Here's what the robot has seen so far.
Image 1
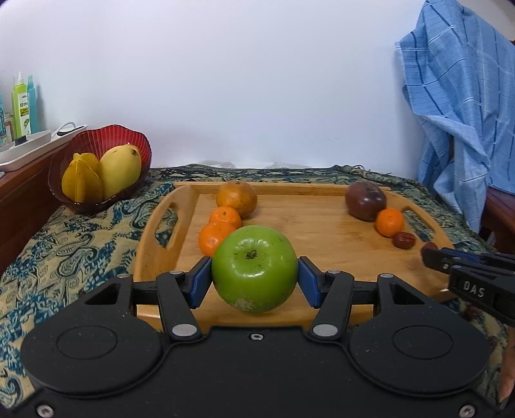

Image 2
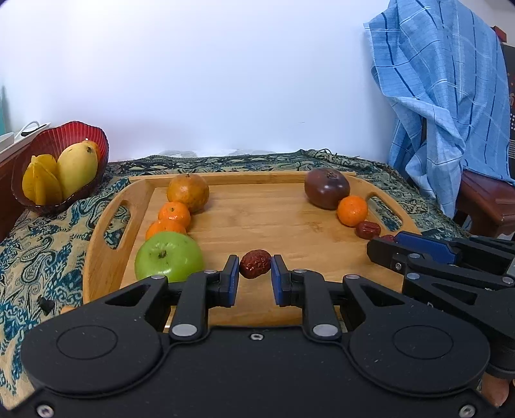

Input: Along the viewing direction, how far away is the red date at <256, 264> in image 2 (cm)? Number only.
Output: 15.1
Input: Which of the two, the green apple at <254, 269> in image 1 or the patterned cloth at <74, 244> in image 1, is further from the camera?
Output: patterned cloth
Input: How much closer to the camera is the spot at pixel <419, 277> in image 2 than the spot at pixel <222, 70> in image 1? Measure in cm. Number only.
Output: 41.6
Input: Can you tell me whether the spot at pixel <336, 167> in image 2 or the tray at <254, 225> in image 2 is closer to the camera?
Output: tray at <254, 225> in image 2
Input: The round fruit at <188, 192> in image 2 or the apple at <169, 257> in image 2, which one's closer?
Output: apple
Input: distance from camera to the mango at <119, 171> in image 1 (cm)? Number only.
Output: 33.7
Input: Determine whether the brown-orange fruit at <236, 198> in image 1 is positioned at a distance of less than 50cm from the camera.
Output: Yep
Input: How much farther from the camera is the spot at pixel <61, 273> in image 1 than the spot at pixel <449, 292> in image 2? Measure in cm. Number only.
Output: 13.0
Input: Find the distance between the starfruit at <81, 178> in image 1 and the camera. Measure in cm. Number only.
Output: 29.2
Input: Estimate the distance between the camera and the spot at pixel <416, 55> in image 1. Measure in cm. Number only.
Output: 45.9
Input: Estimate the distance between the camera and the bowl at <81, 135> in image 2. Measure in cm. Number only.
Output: 38.5
